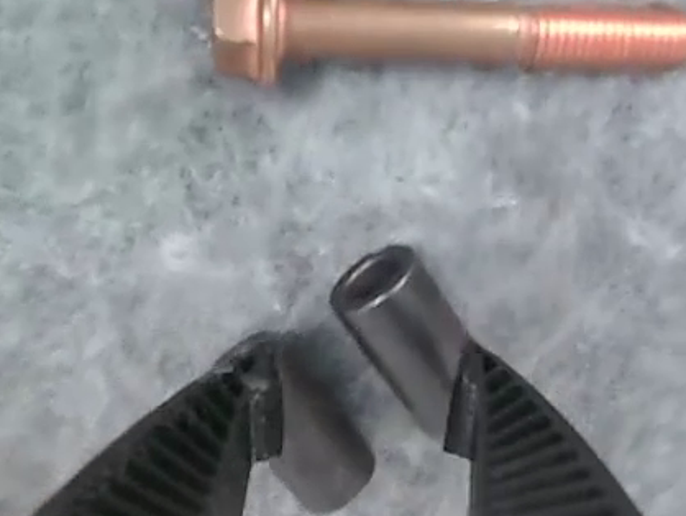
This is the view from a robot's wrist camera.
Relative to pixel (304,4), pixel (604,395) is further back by 1.7 inches.
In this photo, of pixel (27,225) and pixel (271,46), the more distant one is pixel (27,225).
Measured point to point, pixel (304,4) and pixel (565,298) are 2.9 inches apart.
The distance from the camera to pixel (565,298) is 5.6 inches.
